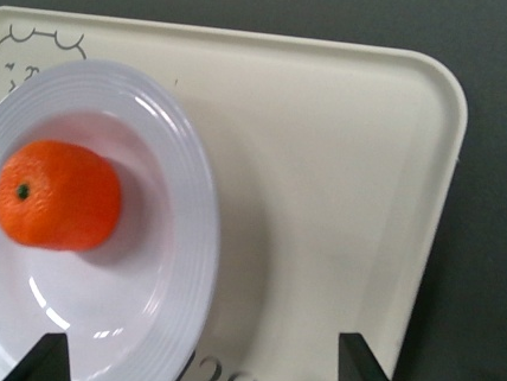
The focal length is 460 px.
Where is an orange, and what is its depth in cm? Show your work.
Pixel: (58, 196)
Edge pixels: (52, 248), (66, 142)
Apparent span = sqrt((66 - 52)^2 + (248 - 142)^2) = 107 px
True span ≈ 6.2 cm
Depth = focal length * true span / apparent span = 460 * 6.2 / 107 = 26.7 cm
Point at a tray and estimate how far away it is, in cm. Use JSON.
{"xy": [340, 197], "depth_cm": 23.6}
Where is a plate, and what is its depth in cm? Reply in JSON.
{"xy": [79, 304], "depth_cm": 30.4}
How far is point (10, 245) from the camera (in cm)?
34.1
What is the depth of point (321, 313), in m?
0.231
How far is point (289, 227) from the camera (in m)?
0.246
